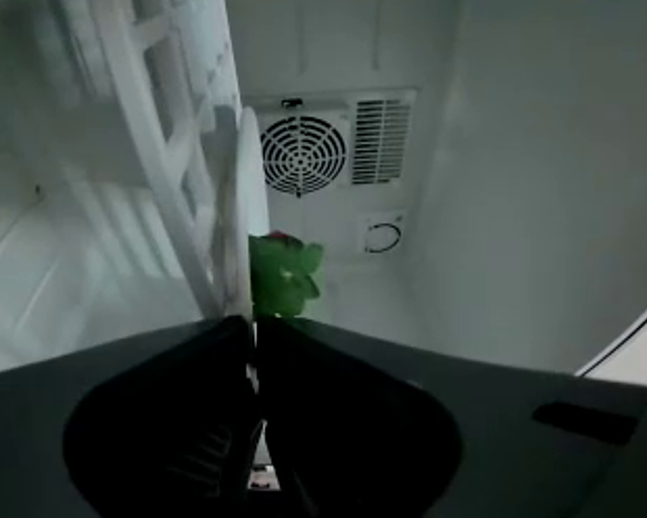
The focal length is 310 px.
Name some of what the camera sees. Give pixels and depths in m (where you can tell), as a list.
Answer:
- white rack shelf (140, 32)
- green strawberry leaf (289, 274)
- fan vent (305, 149): 0.243 m
- white plate (247, 212)

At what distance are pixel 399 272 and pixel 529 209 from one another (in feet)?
0.675

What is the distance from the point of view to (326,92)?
8.61 inches

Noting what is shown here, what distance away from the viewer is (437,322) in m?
0.337

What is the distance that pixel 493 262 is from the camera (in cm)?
23.6

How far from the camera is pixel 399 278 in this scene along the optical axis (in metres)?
0.382

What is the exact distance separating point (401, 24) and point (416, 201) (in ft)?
0.573

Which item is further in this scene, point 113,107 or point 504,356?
point 504,356

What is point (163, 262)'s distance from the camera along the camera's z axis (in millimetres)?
345

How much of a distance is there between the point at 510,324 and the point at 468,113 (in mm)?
156

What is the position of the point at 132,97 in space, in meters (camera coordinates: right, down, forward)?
(-0.043, -0.036, 0.056)

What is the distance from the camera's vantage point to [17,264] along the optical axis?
0.191 meters

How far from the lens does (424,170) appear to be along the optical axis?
0.957 ft

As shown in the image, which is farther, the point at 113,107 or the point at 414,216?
the point at 414,216

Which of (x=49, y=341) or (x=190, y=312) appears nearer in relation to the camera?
(x=49, y=341)

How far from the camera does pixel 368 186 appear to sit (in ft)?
0.974

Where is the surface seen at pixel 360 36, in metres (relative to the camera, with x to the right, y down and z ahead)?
(0.033, -0.153, 0.188)

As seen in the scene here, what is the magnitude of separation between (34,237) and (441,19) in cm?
38.4
